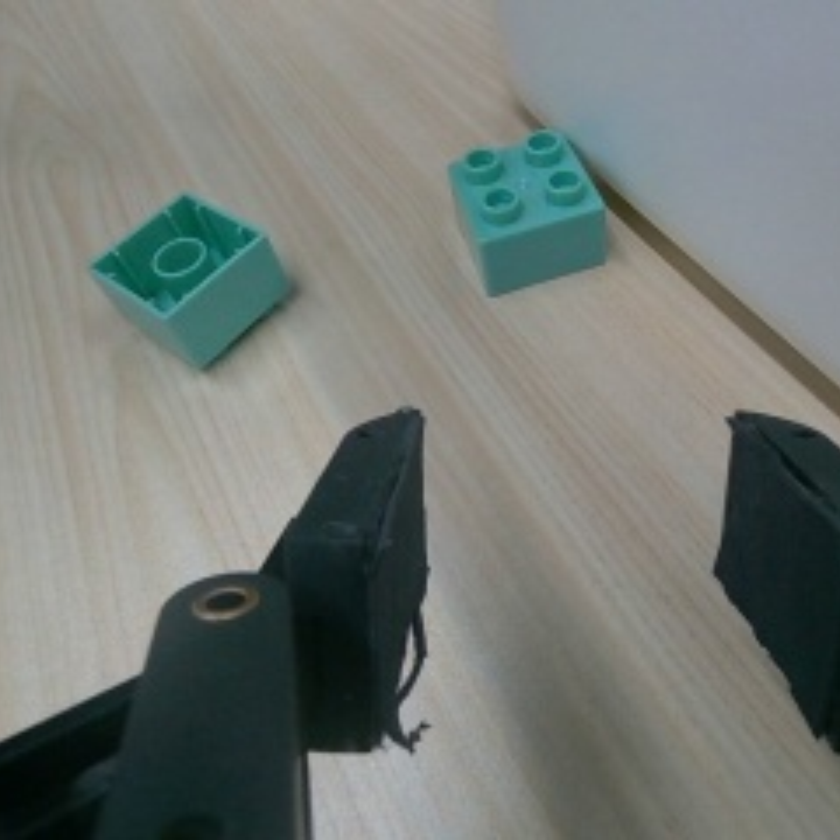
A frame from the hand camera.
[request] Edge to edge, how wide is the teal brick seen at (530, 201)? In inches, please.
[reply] 1.3
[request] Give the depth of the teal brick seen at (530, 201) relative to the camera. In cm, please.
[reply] 18.3
